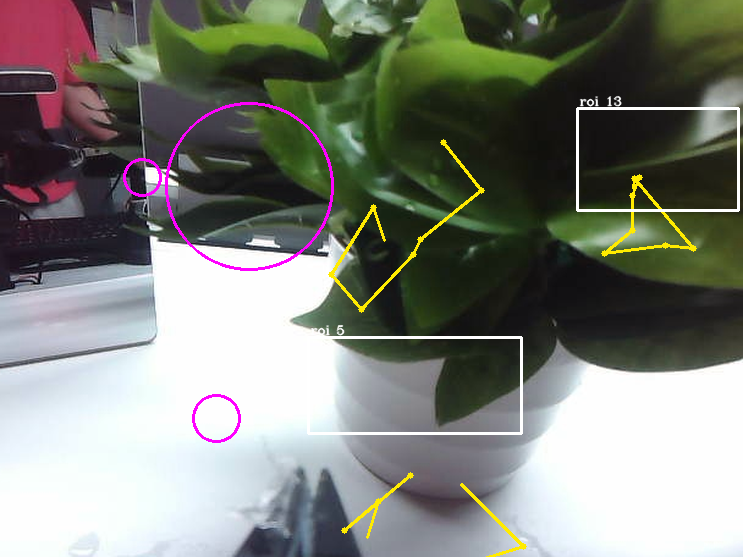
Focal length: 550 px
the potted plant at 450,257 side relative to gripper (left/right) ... right
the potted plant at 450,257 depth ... 169 millimeters
